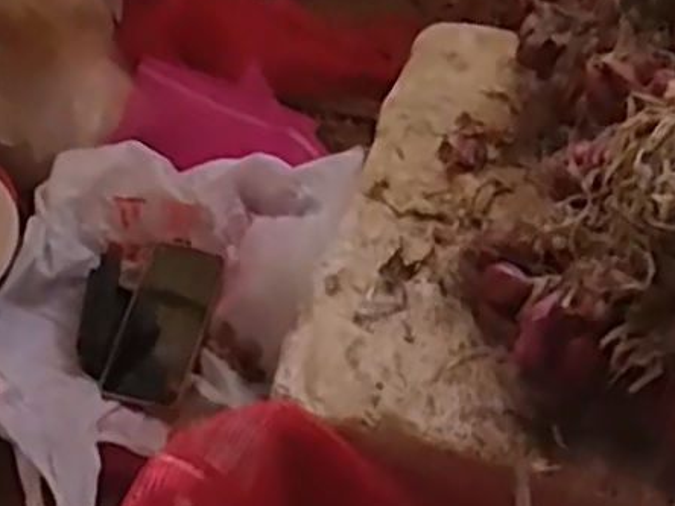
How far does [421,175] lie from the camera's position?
2.347ft

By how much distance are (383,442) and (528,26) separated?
344 mm

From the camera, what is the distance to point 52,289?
96.2 centimetres

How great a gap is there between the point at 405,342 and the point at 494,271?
0.075m

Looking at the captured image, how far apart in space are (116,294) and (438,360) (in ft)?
1.422

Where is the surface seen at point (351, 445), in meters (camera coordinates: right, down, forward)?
(0.009, 0.120, 0.600)

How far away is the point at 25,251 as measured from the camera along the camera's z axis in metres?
0.918

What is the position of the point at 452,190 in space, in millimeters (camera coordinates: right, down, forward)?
(84, -45, 704)

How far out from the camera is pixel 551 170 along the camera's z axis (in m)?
0.607

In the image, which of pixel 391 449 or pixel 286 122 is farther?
pixel 286 122

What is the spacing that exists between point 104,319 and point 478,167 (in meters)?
0.406

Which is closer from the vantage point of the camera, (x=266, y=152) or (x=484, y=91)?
(x=484, y=91)

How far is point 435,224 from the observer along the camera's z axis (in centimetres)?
68.2

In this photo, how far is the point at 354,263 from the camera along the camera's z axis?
66.4cm

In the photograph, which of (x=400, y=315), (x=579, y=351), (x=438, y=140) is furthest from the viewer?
(x=438, y=140)

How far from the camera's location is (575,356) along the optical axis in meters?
0.557

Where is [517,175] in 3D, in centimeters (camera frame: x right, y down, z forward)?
(13.3, -5.7, 70.9)

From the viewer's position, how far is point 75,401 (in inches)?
34.44

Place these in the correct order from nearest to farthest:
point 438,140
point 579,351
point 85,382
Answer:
point 579,351, point 438,140, point 85,382

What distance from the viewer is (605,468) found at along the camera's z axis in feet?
1.876

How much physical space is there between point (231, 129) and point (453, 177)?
0.383 metres

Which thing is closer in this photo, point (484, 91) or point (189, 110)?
point (484, 91)

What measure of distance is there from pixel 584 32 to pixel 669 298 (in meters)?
0.254
